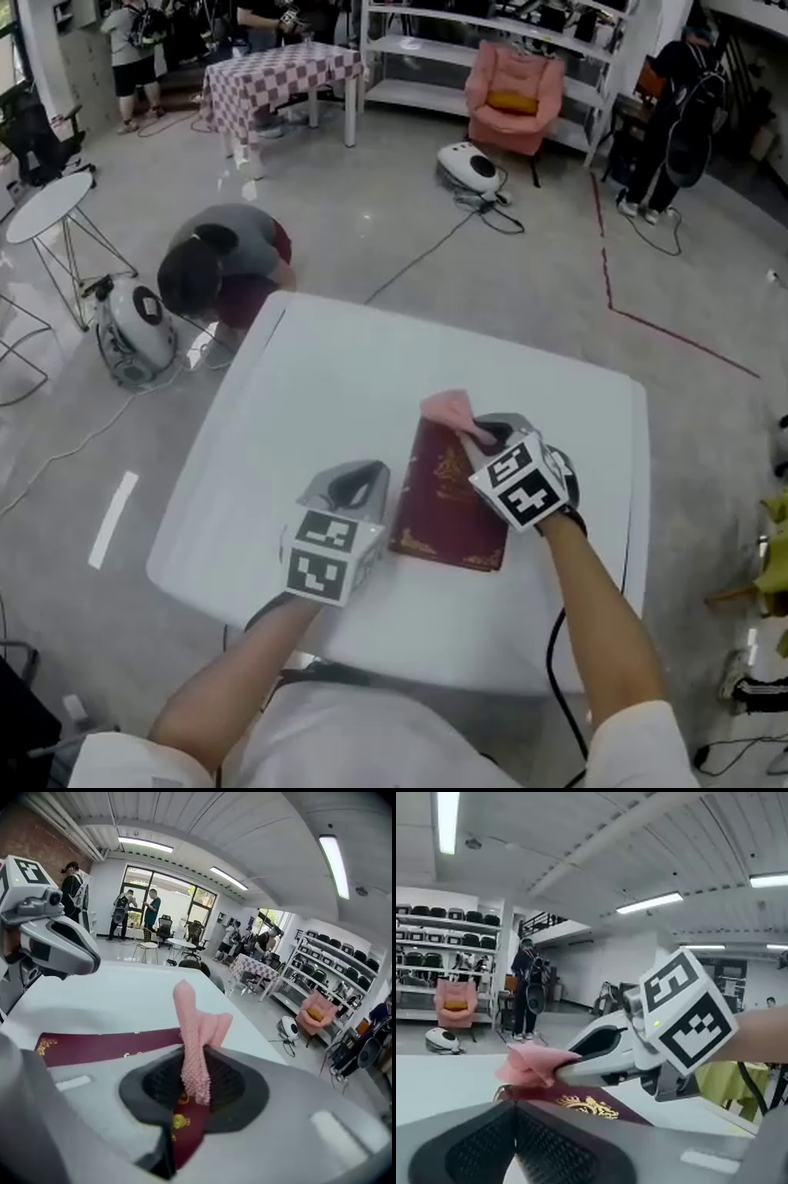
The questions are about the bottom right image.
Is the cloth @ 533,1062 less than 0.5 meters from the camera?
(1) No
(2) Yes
(2) Yes
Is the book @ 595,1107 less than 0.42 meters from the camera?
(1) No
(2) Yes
(2) Yes
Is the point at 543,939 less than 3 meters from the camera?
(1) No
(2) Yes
(1) No
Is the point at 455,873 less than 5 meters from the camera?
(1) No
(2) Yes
(2) Yes
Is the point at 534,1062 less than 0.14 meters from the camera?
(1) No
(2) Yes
(1) No
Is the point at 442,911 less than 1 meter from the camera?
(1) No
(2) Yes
(1) No
